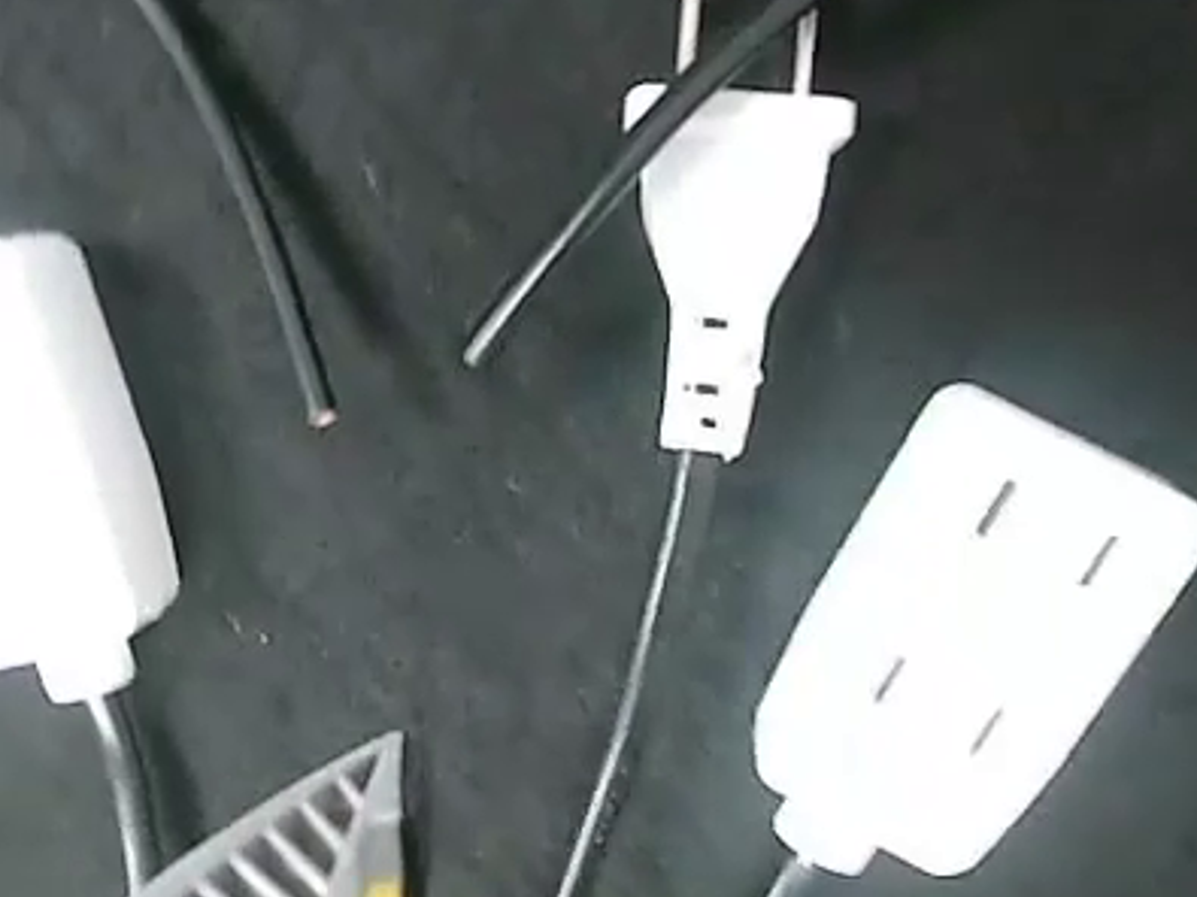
**Question:** Turned upside down by a half turn, would the image show the white slotted outlet socket in its left half?
**Answer:** yes

**Question:** If the white slotted outlet socket were dragged vertically to the bottom of the photo, would the bottom-left quarter contain it?
**Answer:** no

**Question:** If a gradient fades the image to black at its top edge, which of the plug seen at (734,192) or the white slotted outlet socket would be dimmed more?
**Answer:** the plug

